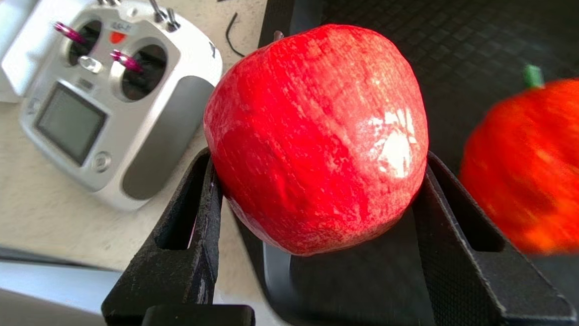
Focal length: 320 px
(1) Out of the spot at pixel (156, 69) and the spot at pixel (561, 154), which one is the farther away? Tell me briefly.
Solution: The spot at pixel (156, 69) is deeper.
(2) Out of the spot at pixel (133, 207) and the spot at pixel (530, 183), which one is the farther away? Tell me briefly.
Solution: The spot at pixel (133, 207) is deeper.
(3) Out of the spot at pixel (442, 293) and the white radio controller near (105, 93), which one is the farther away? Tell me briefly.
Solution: The white radio controller near (105, 93) is deeper.
